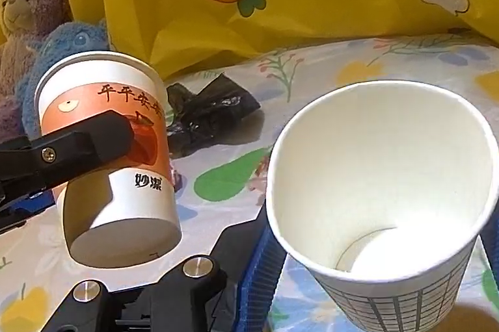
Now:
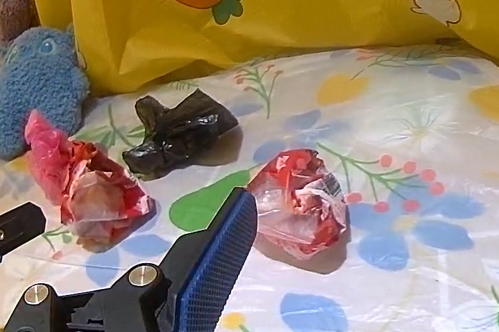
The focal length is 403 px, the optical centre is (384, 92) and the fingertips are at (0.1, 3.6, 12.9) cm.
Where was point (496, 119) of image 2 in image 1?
[498, 101]
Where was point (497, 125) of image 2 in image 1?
out of view
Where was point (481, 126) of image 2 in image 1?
[485, 107]
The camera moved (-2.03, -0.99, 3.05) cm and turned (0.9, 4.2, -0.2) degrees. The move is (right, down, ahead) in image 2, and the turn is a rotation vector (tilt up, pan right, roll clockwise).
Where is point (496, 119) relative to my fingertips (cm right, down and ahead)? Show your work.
In image 1: (498, 101)
Lens distortion: small
Corrected for the turn = (498, 101) rotated by (-0.9, -4.2, 0.2) degrees = (467, 107)
Parallax in x = 467 - 496 = -29 px
Pixels from centre = 467 - 384 = 83 px
Depth = (focal length · move right - pixels from centre · move ahead) / parallax = (403 · (-2.03) - 83 · 3.05) / (-29) = (-818.09 - 253.15) / (-29) = -1071.24 / (-29) = 36.9 cm
Right of the camera ≈ 10.5 cm
Down from the camera ≈ 2.6 cm
Offset = (right, down, depth) - fingertips = (10.5, 2.6, 36.9) - (0.1, 3.6, 12.9) = (10.4, -1.0, 24.0) cm
Would the fingertips close on that exact spot? no
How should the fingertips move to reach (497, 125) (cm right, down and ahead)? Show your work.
In image 1: out of view, so can't triangulate
Depth ≈ 37.0 cm
Right of the camera ≈ 10.7 cm
Down from the camera ≈ 3.1 cm
Offset = (right, down, depth) - fingertips = (10.7, 3.1, 37.0) - (0.1, 3.6, 12.9) = (10.6, -0.5, 24.1) cm
Would the fingertips close on that exact spot? no
